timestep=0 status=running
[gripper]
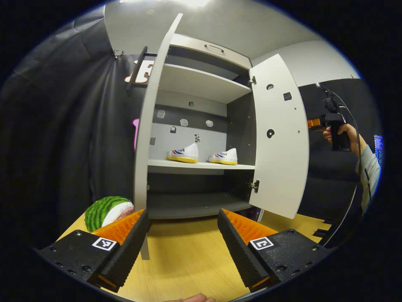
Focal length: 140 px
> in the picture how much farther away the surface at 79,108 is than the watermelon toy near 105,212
13.9 centimetres.
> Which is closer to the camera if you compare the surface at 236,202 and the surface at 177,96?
The surface at 236,202.
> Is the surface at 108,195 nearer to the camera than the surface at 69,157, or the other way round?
The surface at 69,157.
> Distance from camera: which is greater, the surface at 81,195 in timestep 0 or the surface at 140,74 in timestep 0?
The surface at 140,74 in timestep 0.
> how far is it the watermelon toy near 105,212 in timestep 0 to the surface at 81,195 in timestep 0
41.4 centimetres.
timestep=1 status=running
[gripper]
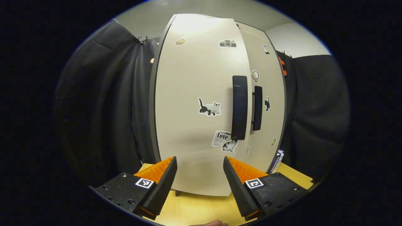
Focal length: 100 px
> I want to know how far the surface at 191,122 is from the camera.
24.1 centimetres.
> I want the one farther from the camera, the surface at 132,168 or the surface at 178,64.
The surface at 132,168.
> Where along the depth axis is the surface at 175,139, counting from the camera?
24.7 centimetres.
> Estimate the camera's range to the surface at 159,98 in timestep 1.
24.0 centimetres.
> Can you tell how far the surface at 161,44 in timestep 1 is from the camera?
22.6 centimetres.
